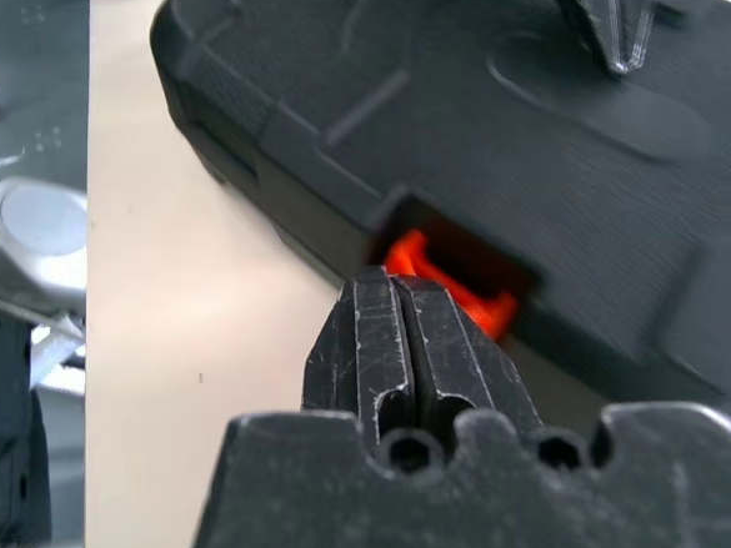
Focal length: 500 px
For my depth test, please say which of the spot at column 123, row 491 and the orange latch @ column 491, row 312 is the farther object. The spot at column 123, row 491 lies farther out.
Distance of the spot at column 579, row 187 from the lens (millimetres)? I'd estimate 120 millimetres.
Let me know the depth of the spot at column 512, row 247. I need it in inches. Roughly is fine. Close to 4 inches.
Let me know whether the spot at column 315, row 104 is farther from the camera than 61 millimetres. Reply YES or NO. YES
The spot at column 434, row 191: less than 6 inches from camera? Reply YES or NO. YES
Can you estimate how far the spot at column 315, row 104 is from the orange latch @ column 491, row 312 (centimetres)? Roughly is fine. That's roughly 7 centimetres.
